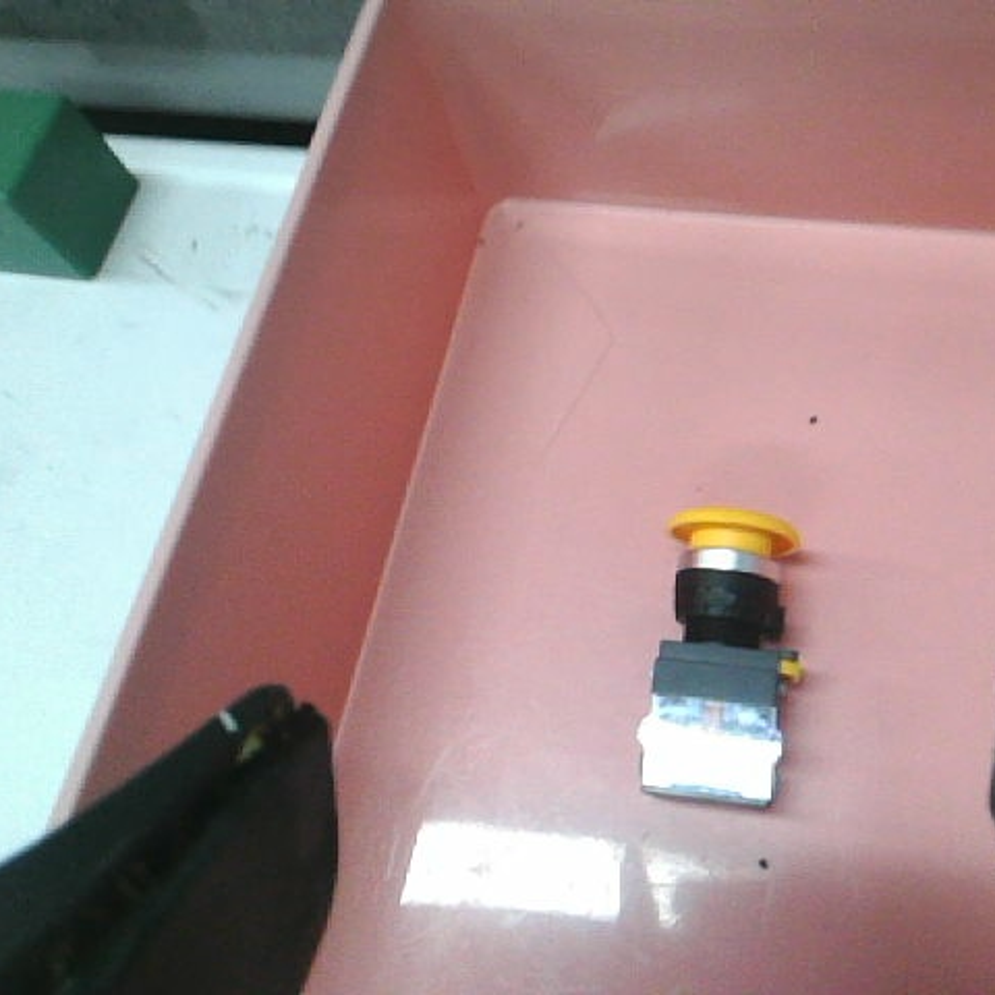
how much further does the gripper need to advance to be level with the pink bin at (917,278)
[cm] 25.3 cm along the approach axis.
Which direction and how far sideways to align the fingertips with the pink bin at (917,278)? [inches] It comes to 3.6 in right.
